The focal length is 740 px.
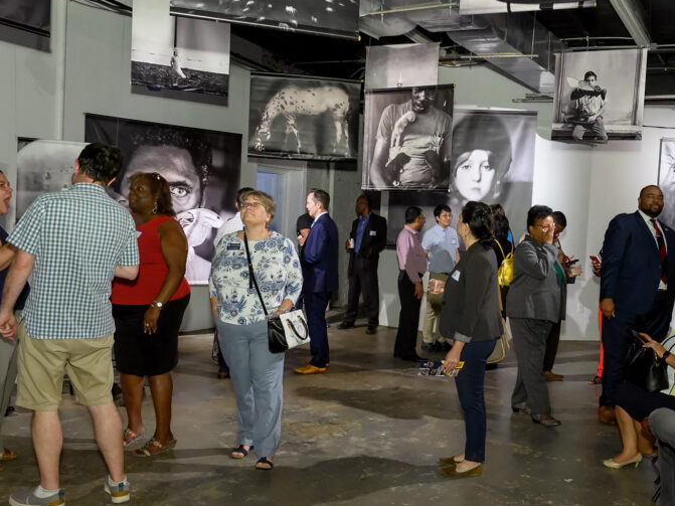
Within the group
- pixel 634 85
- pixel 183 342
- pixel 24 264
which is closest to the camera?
pixel 24 264

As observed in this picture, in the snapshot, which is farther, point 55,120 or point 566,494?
point 55,120

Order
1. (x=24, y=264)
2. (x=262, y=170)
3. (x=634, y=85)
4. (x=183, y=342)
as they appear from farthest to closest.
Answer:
(x=262, y=170) → (x=183, y=342) → (x=634, y=85) → (x=24, y=264)

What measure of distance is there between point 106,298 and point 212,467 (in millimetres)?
1360

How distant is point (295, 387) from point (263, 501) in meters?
2.58

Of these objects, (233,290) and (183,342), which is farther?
(183,342)

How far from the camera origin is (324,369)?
7280 millimetres

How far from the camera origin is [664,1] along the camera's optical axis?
8.57 meters

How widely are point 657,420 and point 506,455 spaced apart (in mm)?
1603

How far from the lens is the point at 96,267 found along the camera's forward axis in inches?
139

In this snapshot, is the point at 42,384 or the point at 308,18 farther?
the point at 308,18

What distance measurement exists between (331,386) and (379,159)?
2.80 meters

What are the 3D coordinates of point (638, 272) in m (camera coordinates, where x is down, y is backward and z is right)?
(0.14, -5.26, 2.19)

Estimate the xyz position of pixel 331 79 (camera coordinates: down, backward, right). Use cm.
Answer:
(-218, -943, -7)

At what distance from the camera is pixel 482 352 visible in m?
4.20

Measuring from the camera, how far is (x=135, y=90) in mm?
8614

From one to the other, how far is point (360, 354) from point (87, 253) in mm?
5159

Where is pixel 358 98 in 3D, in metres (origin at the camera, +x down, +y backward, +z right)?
(-1.97, -9.46, 0.27)

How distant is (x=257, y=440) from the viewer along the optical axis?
443 cm

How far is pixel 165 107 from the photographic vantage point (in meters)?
8.99

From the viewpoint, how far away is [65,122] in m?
7.86

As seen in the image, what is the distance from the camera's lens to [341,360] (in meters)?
7.93

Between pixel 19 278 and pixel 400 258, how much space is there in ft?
17.3
